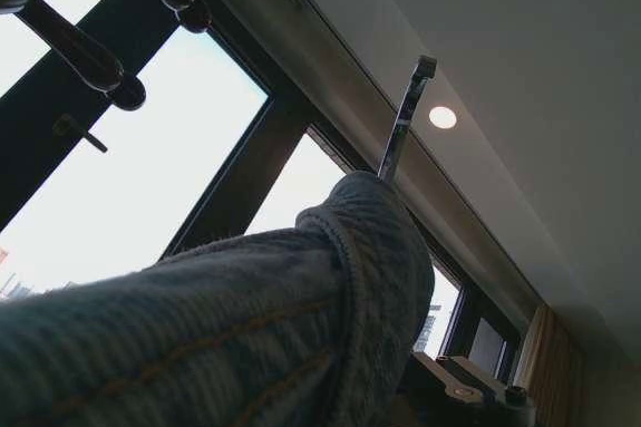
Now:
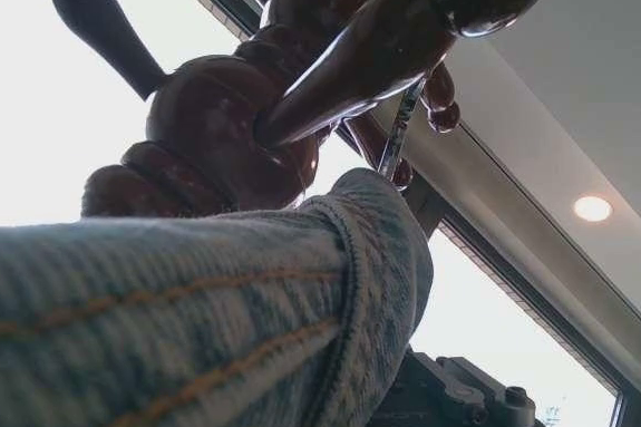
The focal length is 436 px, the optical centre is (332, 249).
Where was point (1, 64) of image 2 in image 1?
out of view
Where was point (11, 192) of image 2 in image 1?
out of view
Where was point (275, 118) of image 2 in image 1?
out of view
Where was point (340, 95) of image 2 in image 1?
out of view
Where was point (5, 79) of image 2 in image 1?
out of view
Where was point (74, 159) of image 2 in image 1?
out of view
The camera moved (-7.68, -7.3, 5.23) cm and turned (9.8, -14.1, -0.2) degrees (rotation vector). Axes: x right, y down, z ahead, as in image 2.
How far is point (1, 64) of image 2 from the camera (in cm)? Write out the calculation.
Match in image 1: out of view, so can't triangulate
Depth: about 100.8 cm
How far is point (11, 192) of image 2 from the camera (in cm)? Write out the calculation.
Match in image 1: out of view, so can't triangulate
Depth: about 99.1 cm
